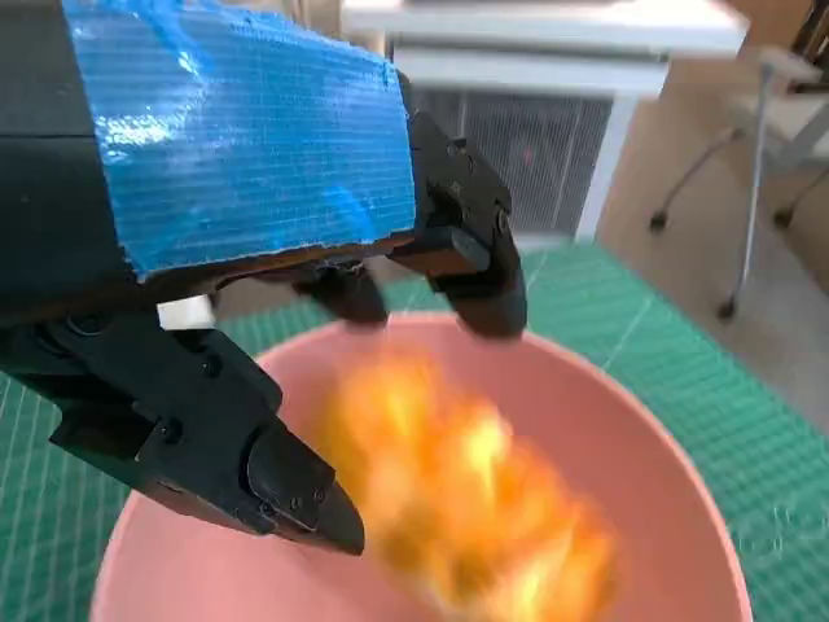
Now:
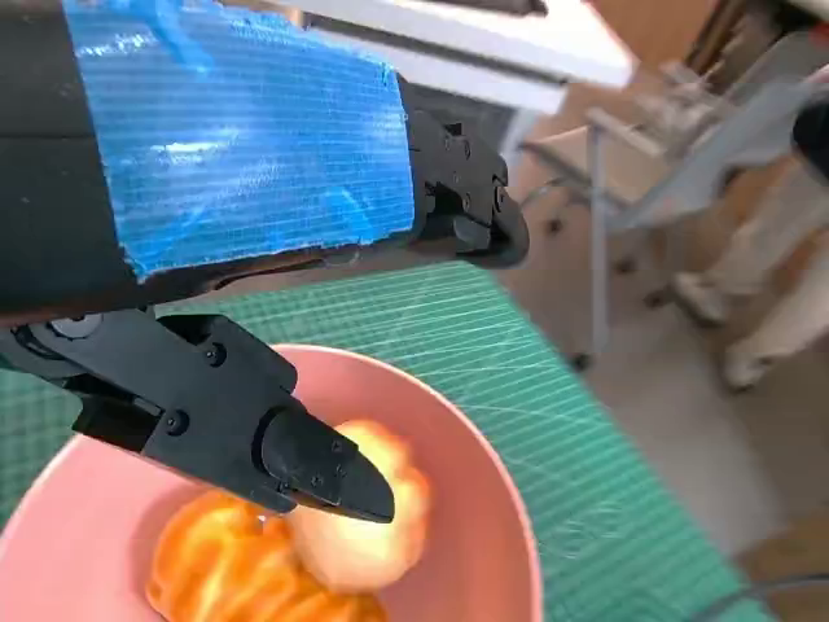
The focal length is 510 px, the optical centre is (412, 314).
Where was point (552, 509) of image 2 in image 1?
[722, 504]
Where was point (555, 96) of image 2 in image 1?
[657, 77]
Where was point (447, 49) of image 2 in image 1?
[532, 48]
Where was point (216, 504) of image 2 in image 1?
hidden
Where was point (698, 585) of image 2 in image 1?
out of view
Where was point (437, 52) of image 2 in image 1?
[522, 52]
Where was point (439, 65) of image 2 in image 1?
[526, 65]
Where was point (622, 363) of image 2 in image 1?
[769, 361]
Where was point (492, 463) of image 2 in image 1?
[647, 434]
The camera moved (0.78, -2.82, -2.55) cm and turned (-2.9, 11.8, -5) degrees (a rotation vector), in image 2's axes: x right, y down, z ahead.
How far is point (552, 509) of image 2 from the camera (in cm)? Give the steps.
Same point in image 1: (722, 504)
Lens distortion: small
Corrected for the turn = (722, 504) rotated by (2.9, -11.8, 5) degrees = (575, 479)
Shift in y = 479 − 509 = -30 px
Pixels from centre = 479 − 314 = 165 px
Depth = (focal length × move down − pixels from centre × move ahead) ÷ shift = (510 × (-2.82) − 165 × (-2.55)) ÷ (-30) = (-1438.2 − (-420.75)) ÷ (-30) = -1017.45 ÷ (-30) = 33.9 cm
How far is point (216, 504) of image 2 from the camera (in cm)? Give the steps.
Same point in image 1: hidden, so can't triangulate
Estimated depth ≈ 22.7 cm
